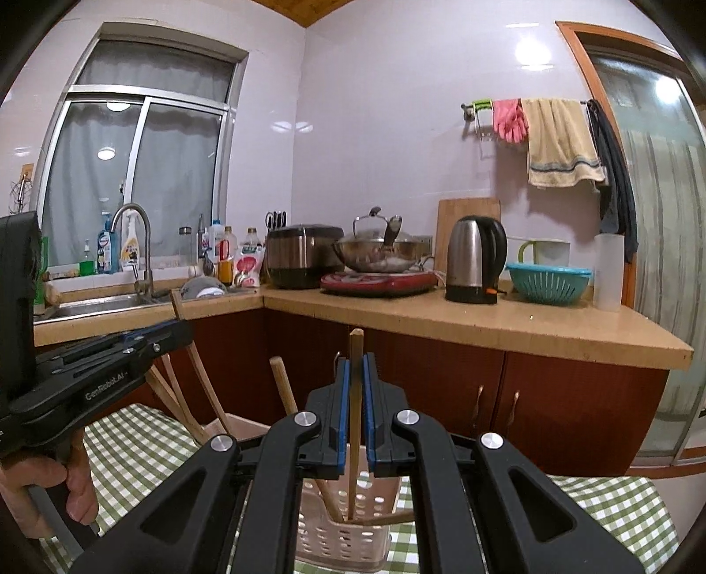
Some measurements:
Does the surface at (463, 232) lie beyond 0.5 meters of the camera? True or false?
True

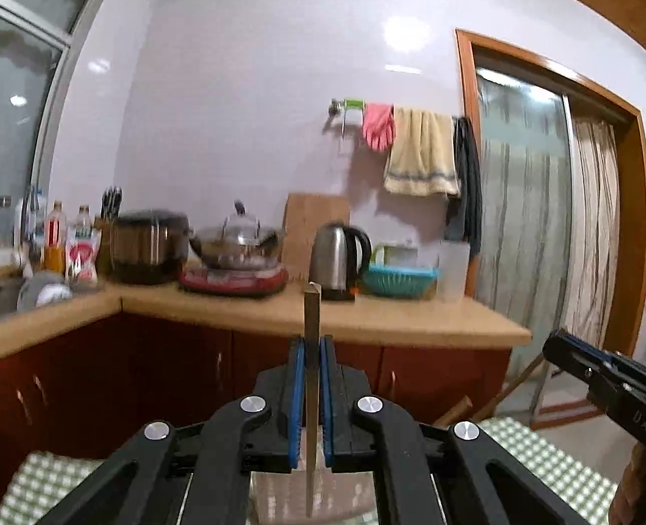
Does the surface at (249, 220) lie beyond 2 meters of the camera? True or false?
False

